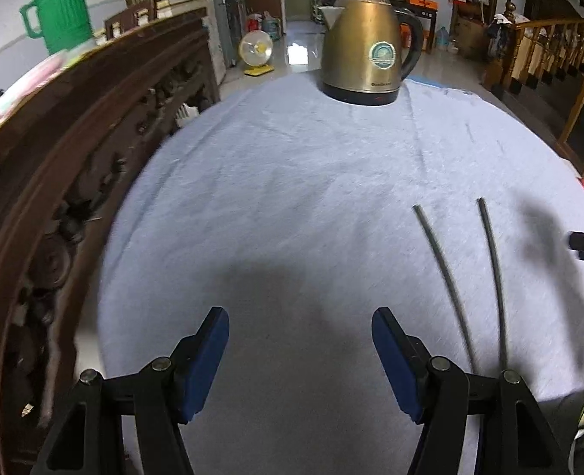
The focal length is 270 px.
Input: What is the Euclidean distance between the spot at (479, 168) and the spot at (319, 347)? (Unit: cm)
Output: 34.5
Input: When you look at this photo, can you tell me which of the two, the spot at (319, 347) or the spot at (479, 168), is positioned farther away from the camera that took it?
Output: spot at (479, 168)
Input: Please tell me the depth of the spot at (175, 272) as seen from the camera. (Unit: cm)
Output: 24.7
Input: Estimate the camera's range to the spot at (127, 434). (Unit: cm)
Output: 15.3
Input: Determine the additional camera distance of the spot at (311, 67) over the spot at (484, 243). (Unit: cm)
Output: 189.9
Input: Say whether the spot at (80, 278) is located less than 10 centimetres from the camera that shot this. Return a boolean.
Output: false
